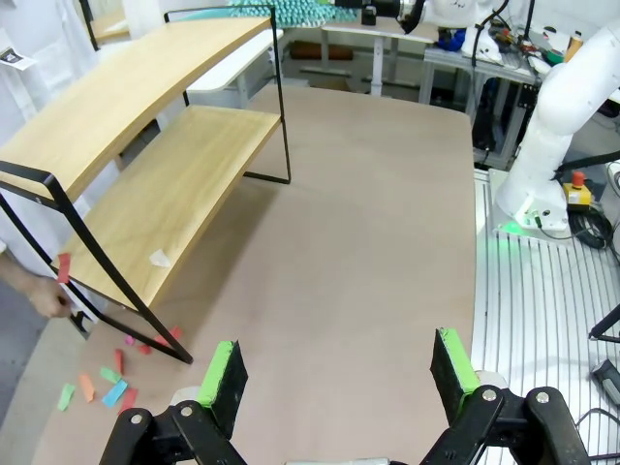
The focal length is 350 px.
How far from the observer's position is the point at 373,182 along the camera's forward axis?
2.320ft

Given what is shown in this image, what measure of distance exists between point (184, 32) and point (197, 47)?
0.318 ft

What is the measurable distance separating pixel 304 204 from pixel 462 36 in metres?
1.597

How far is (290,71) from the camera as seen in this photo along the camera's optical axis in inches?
124.49

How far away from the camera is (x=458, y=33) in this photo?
5.191ft

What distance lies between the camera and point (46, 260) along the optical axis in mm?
391

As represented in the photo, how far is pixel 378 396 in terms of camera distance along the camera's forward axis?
17.46 inches

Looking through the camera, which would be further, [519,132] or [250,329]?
[519,132]

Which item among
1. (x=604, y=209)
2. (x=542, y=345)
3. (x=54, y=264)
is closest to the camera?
(x=54, y=264)

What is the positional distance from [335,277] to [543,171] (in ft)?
1.813

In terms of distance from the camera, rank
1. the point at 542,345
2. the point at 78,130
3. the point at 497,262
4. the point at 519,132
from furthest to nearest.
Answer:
the point at 519,132, the point at 497,262, the point at 542,345, the point at 78,130

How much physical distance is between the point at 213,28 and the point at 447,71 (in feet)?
8.880

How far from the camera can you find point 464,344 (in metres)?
0.483

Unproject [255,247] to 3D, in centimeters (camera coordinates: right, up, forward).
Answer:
(-10.4, -1.5, 61.2)

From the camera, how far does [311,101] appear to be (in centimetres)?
92.1

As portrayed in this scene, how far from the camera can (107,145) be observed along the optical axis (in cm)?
25.2

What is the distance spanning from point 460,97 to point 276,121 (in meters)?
2.389

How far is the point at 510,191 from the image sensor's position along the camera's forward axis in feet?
2.601

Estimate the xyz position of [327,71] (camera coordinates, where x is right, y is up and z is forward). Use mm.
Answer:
(129, 1589, 3088)

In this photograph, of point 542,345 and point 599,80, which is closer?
point 599,80

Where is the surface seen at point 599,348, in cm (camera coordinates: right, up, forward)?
(64.2, -24.7, 57.8)

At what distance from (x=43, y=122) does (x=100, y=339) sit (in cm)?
36.5

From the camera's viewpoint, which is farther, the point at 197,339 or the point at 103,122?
the point at 197,339
